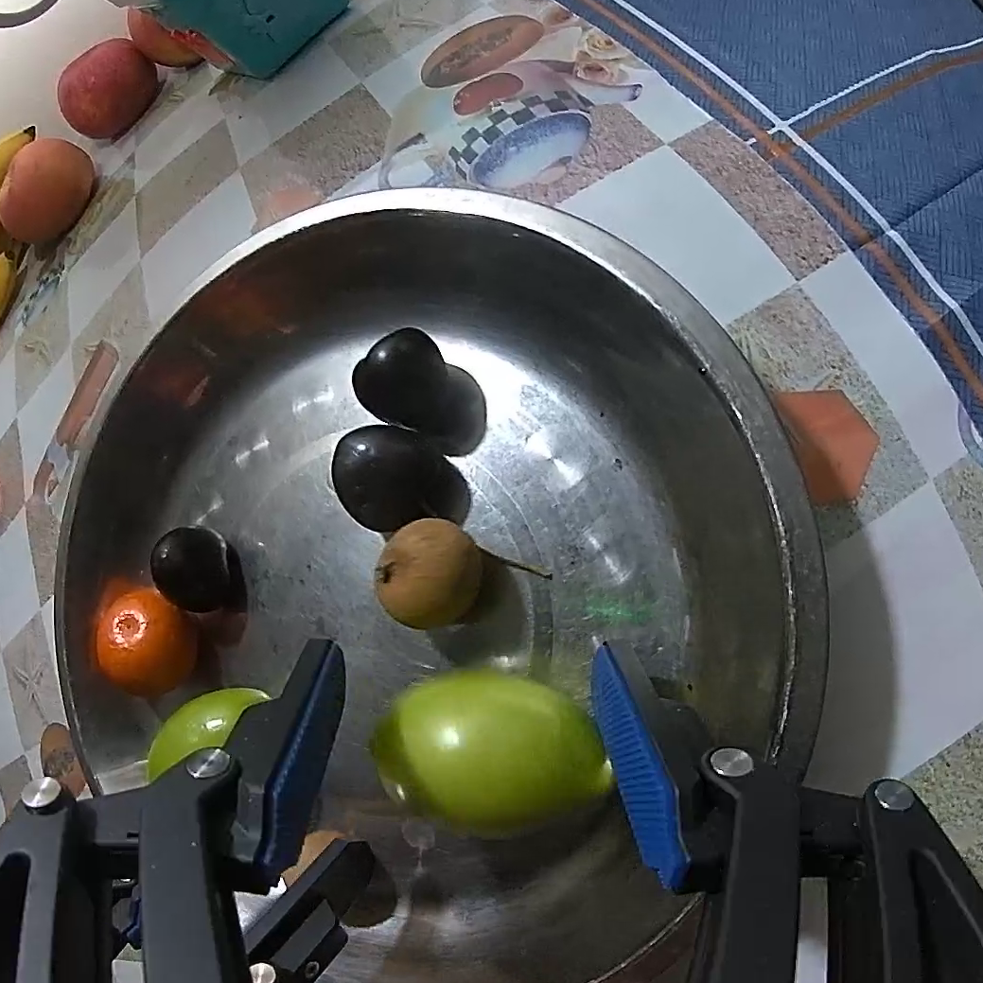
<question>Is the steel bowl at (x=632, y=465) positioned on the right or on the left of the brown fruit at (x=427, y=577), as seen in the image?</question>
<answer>Right.</answer>
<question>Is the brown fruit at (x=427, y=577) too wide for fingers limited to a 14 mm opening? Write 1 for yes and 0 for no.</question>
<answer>1</answer>
